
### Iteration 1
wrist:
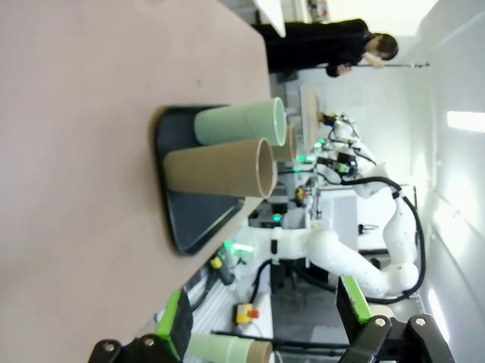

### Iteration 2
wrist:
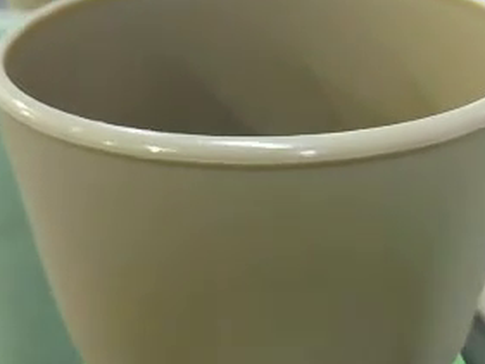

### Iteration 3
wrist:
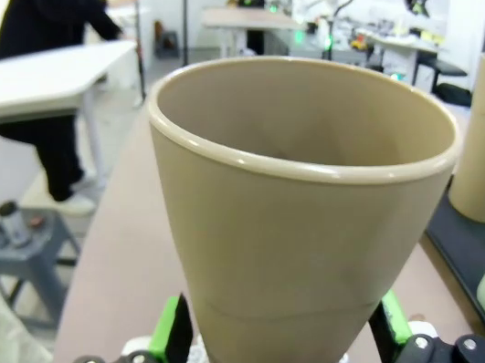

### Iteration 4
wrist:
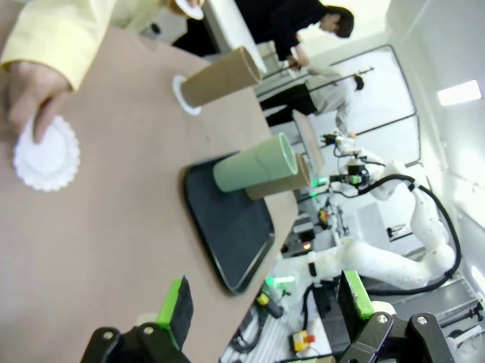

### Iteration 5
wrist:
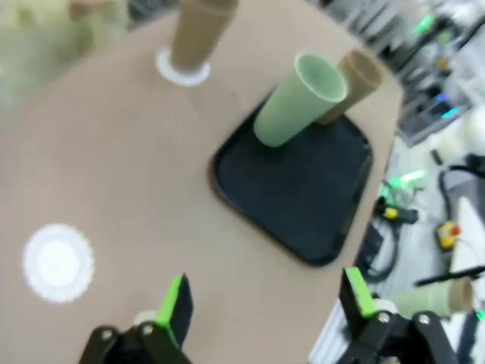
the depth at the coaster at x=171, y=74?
0.45 m
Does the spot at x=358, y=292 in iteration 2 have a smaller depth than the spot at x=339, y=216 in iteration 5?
yep
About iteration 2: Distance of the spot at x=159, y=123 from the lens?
0.12 m
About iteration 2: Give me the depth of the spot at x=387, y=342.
0.07 m
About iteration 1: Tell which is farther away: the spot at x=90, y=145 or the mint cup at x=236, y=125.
the mint cup at x=236, y=125
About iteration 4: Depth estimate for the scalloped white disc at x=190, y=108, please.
0.57 m
